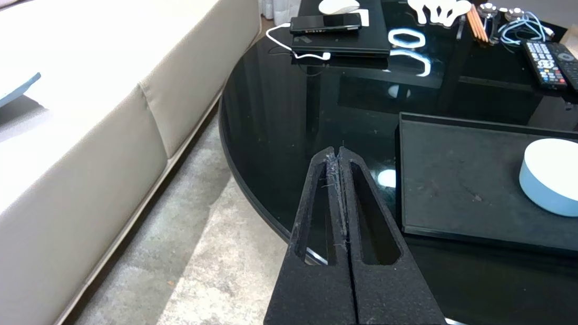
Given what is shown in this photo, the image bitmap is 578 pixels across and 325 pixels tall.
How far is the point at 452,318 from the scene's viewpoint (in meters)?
0.349

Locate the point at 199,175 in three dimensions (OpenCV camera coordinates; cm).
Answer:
(-28.9, 4.4, 113.8)

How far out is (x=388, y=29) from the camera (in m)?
0.897

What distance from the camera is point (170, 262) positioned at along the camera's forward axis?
910 millimetres

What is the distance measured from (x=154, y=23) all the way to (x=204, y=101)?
274 mm

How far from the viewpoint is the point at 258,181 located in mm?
503

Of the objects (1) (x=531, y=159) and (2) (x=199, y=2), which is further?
(2) (x=199, y=2)

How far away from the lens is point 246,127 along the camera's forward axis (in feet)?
1.961

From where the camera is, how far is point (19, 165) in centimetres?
57.6

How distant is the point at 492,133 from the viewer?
1.869ft

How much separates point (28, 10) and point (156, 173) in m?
0.612

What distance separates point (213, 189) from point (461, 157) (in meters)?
0.765

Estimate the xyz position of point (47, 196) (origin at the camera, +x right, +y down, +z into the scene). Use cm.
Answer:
(-40.4, 5.8, 59.0)

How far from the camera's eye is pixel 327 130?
0.593m

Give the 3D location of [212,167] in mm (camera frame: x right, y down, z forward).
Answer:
(-255, 19, 1164)

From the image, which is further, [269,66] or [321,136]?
[269,66]

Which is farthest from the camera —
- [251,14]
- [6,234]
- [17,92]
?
[251,14]

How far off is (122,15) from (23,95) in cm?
39.9

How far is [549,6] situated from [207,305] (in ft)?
7.622

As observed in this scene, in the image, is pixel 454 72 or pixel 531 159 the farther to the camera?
pixel 454 72

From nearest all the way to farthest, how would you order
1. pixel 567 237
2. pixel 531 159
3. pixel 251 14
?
1. pixel 567 237
2. pixel 531 159
3. pixel 251 14

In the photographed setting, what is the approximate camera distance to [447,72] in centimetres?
73.8

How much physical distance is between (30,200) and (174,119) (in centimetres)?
46.2
